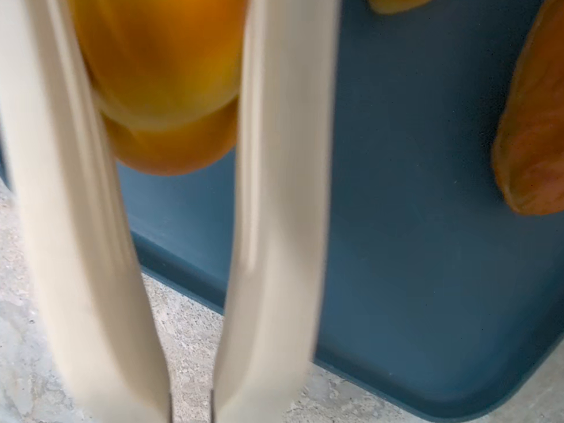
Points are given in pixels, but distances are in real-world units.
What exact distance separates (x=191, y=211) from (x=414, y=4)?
0.339 feet

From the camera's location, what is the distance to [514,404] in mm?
233

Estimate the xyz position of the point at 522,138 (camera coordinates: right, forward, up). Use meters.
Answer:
(0.084, 0.177, 0.022)

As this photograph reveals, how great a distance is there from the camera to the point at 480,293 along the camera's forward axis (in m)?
0.210

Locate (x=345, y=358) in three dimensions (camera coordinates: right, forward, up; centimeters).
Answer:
(3.0, 19.6, -6.9)

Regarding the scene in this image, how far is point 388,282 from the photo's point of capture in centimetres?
19.6

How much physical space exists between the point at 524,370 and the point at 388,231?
0.098m

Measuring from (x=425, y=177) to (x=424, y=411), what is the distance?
0.107 meters

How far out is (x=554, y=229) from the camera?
21.3 centimetres

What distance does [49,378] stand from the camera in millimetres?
163

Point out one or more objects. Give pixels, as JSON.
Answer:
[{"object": "yellow pastry", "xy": [167, 30]}]

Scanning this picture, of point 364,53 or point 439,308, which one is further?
point 439,308

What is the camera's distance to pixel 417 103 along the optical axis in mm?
186

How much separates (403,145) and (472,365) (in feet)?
0.370

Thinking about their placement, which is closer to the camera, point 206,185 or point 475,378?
point 206,185

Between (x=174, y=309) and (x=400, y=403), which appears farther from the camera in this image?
(x=400, y=403)

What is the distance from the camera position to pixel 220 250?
0.173 meters

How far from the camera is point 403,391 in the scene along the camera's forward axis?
0.207 m
